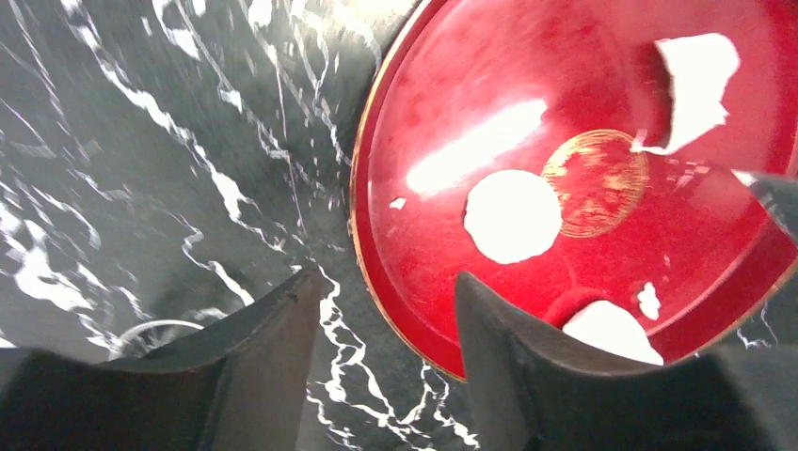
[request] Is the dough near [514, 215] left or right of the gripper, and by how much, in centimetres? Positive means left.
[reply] -7.8
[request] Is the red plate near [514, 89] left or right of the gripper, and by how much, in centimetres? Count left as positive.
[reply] -7.0
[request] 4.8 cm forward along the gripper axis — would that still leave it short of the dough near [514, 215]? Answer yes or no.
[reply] Yes
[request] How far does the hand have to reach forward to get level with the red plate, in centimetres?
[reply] 12.1
